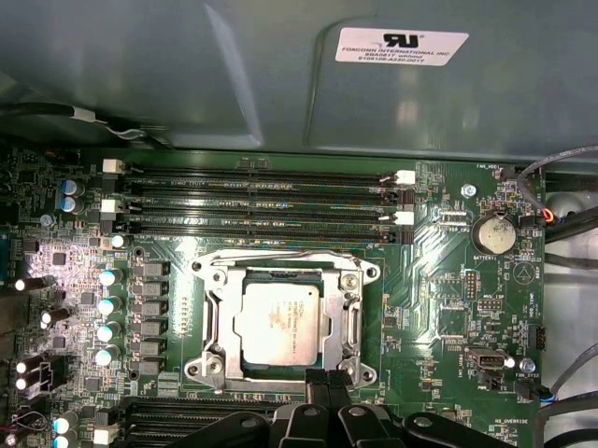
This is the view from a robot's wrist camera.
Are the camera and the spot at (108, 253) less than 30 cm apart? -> yes
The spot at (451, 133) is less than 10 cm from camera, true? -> no
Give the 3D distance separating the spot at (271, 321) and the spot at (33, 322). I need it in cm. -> roughly 12.9 cm
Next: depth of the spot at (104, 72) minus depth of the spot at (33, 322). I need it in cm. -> roughly -7.6 cm
